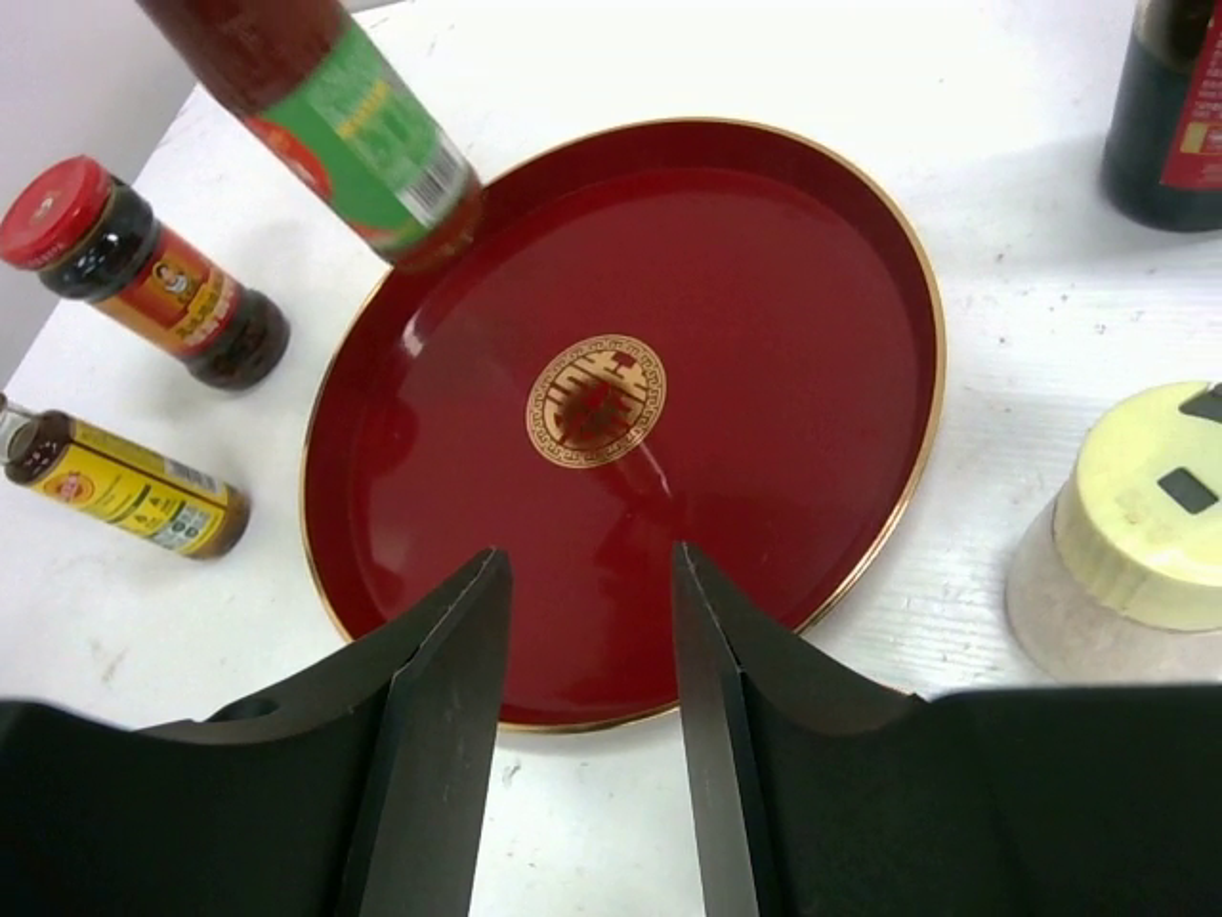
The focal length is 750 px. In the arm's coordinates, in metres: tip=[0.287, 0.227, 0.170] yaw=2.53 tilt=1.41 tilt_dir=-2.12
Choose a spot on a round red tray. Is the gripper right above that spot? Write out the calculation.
Round red tray: pixel (680, 342)
Spot straight below the gripper: (762, 707)
Offset right in the picture ≈ -0.017 m
Offset up in the picture ≈ 0.162 m
Picture right, in the arm's axes = (cos(yaw), sin(yaw)) = (cos(2.53), sin(2.53)) = (-0.819, 0.574)
Picture up, in the arm's axes = (-sin(yaw), cos(yaw)) = (-0.574, -0.819)
Move = offset right × picture right + offset up × picture up = -0.017 × (-0.819, 0.574) + 0.162 × (-0.574, -0.819) = (-0.079, -0.142) m
Target = tip + move = (0.287, 0.227) + (-0.079, -0.142) = (0.208, 0.085) m
Length of the move = √((-0.079)² + (-0.142)²) = 0.162 m
Lined up (within 0.02 m)? 0.162 ≥ 0.02, so no
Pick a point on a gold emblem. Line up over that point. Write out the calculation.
Gold emblem: pixel (596, 402)
Spot straight below the gripper: (762, 707)
Offset right in the picture ≈ -0.061 m
Offset up in the picture ≈ 0.142 m
Picture right, in the arm's axes = (cos(yaw), sin(yaw)) = (cos(2.53), sin(2.53)) = (-0.819, 0.574)
Picture up, in the arm's axes = (-sin(yaw), cos(yaw)) = (-0.574, -0.819)
Move = offset right × picture right + offset up × picture up = -0.061 × (-0.819, 0.574) + 0.142 × (-0.574, -0.819) = (-0.032, -0.151) m
Target = tip + move = (0.287, 0.227) + (-0.032, -0.151) = (0.255, 0.076) m
Length of the move = √((-0.032)² + (-0.151)²) = 0.154 m
Lined up before the move (within 0.02 m)? 0.154 ≥ 0.02, so no
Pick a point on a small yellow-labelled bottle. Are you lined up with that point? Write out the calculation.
Small yellow-labelled bottle: pixel (65, 459)
Spot straight below the gripper: (762, 707)
Offset right in the picture ≈ -0.276 m
Offset up in the picture ≈ 0.112 m
Picture right, in the arm's axes = (cos(yaw), sin(yaw)) = (cos(2.53), sin(2.53)) = (-0.819, 0.574)
Picture up, in the arm's axes = (-sin(yaw), cos(yaw)) = (-0.574, -0.819)
Move = offset right × picture right + offset up × picture up = -0.276 × (-0.819, 0.574) + 0.112 × (-0.574, -0.819) = (0.162, -0.250) m
Target = tip + move = (0.287, 0.227) + (0.162, -0.250) = (0.449, -0.023) m
Length of the move = √(0.162² + (-0.250)²) = 0.298 m
Lined up (within 0.02 m)? 0.298 ≥ 0.02, so no
